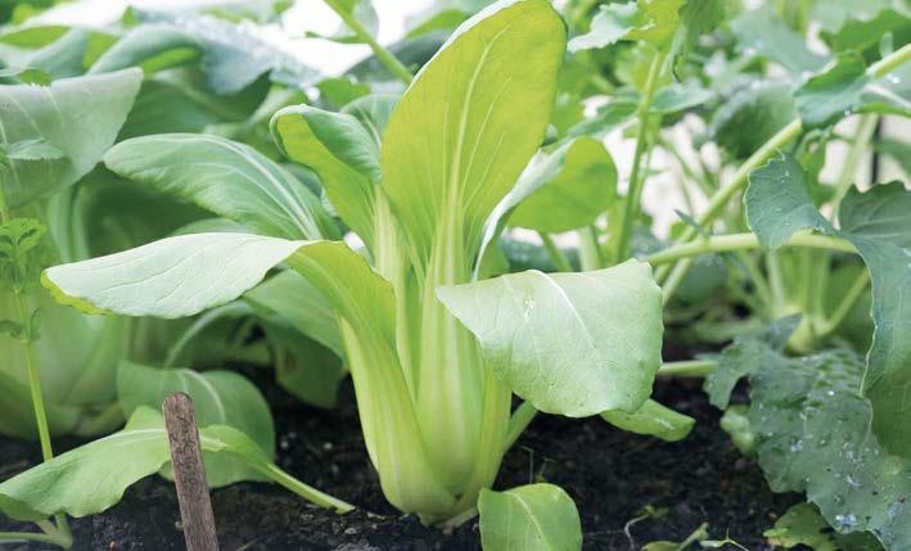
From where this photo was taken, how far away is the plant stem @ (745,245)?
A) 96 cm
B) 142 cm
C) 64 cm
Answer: C
